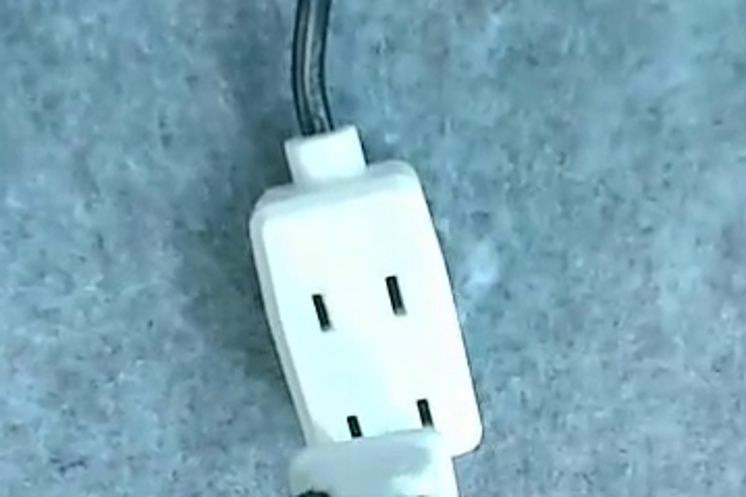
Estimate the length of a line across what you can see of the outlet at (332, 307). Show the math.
True size: about 3.0 cm
Opposite edges: (268, 322), (450, 280)
Apparent size = sqrt((450 - 268)^2 + (322 - 280)^2) = 187 px
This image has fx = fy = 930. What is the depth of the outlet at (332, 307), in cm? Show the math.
Distance = focal length * true size / apparent size = 930 * 3.0 / 187 = 14.9 cm
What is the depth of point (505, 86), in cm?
15.6
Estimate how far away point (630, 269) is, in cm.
16.8
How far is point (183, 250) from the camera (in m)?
0.16
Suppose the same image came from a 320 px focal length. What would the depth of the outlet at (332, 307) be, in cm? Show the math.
Distance = focal length * true size / apparent size = 320 * 3.0 / 187 = 5.1 cm
